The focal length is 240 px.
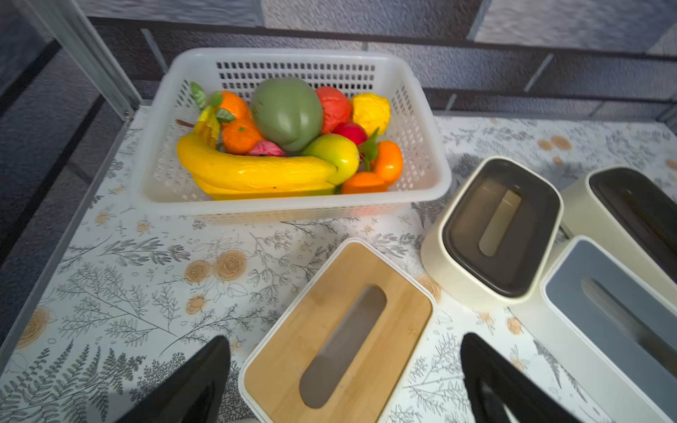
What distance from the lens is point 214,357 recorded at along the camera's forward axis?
0.288 feet

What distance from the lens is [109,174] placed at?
36.0 centimetres

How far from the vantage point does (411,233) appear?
0.36 meters

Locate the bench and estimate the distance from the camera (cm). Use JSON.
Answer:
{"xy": [128, 293], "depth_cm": 28.6}

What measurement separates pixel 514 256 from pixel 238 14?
501 mm

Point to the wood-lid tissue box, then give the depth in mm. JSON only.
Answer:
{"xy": [293, 348], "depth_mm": 227}

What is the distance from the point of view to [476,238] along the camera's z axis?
286 millimetres

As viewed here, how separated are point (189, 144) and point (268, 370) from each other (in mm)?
233

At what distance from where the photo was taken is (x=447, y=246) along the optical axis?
0.899ft

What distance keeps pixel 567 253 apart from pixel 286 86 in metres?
0.41

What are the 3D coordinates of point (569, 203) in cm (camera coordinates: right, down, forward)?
(34.5, -0.9, 36.0)

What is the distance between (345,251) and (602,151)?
58.2cm

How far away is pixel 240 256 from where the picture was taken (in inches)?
12.52

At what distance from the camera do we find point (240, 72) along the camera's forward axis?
374 mm

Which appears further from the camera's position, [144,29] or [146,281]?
[144,29]

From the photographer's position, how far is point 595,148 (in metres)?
0.48

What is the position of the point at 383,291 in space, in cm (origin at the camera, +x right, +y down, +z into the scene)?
(4.5, 8.3, 26.1)

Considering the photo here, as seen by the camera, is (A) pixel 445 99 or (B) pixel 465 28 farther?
(A) pixel 445 99

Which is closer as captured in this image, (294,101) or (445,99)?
(294,101)
